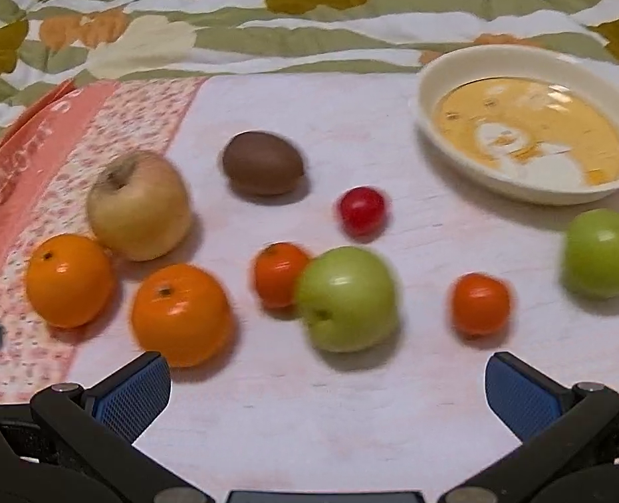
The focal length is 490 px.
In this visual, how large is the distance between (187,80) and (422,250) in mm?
318

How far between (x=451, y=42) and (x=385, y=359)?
72.8 centimetres

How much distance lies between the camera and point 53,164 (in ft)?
1.38

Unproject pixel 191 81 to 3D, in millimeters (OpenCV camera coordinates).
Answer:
(-123, -176, 484)

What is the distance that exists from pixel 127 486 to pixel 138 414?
0.166 ft

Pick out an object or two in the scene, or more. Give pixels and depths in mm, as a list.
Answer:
- pink cloth [316, 428]: 243 mm

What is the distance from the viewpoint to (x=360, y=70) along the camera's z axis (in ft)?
2.52

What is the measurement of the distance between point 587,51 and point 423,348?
758mm

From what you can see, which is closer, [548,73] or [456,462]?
[456,462]

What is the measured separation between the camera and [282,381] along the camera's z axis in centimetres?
26.3

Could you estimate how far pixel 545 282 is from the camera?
11.12 inches

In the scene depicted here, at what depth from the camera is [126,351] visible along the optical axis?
28.4 centimetres

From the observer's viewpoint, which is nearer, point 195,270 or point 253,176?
point 195,270

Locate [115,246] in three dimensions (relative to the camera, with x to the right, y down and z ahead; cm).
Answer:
(-12.3, -0.3, 29.9)

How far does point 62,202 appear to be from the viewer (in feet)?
1.26

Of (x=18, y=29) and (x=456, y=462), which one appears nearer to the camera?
(x=456, y=462)

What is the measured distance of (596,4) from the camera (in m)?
0.87

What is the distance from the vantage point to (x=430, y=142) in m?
0.38
